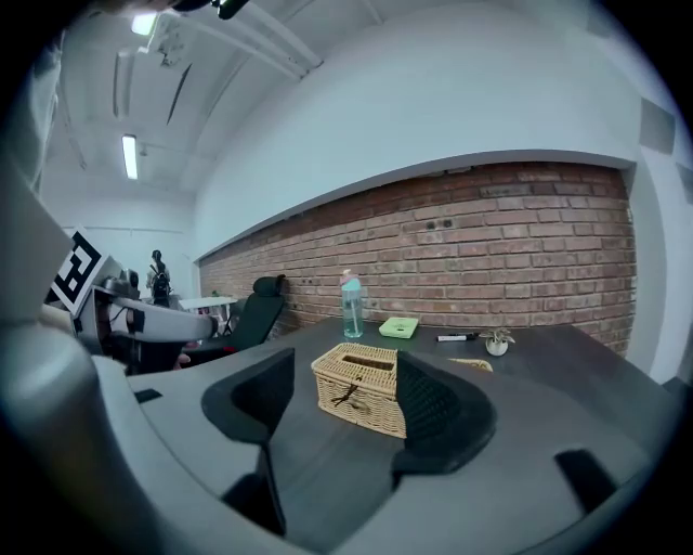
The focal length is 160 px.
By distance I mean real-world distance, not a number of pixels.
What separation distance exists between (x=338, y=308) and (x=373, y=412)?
0.74 meters

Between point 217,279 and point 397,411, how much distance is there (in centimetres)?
299.0

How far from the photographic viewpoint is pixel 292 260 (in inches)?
45.33

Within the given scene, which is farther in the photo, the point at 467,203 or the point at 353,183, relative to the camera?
the point at 353,183

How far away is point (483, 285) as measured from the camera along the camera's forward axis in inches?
21.66

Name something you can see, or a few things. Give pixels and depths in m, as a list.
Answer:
- box (356, 402): 0.224 m

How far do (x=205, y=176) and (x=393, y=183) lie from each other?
4.09 metres

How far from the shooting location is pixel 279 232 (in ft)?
4.04

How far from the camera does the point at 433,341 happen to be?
0.52 meters

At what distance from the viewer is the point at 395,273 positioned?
75.6 cm

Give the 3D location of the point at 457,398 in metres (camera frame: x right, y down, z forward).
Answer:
(0.040, 0.045, 0.043)

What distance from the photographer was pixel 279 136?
1.02 meters

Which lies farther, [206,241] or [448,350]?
[206,241]

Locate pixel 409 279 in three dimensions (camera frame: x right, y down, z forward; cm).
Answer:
(29.6, 2.8, 72.1)

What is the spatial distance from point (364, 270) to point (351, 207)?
1.177 feet

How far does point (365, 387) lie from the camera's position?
0.22 meters

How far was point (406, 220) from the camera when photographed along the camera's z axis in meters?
0.72

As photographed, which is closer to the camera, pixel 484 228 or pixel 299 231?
pixel 484 228
